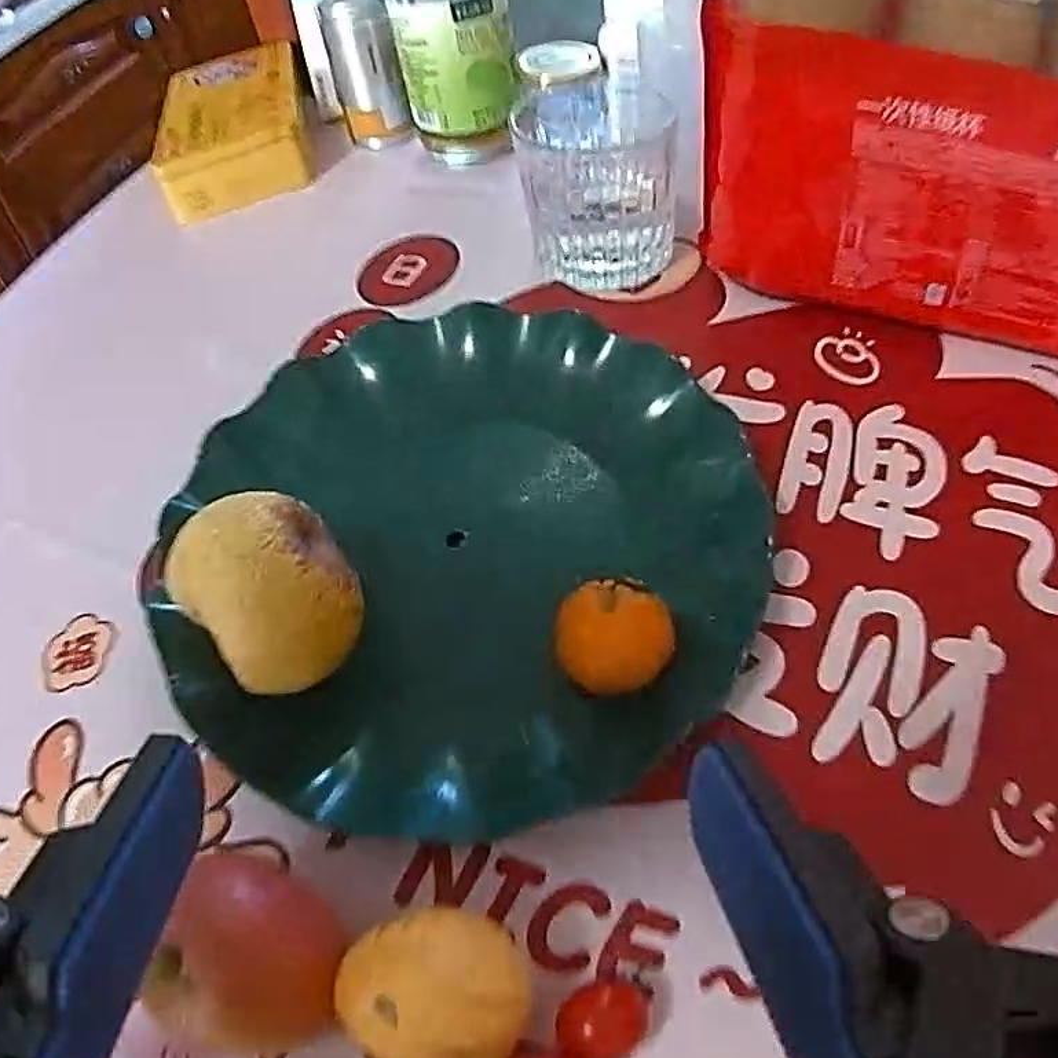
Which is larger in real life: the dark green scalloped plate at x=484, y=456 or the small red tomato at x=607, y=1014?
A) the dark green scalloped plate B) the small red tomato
A)
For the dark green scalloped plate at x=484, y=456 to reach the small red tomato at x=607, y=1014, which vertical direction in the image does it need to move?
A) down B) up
A)
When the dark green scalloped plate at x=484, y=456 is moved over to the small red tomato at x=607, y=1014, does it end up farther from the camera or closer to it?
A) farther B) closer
B)
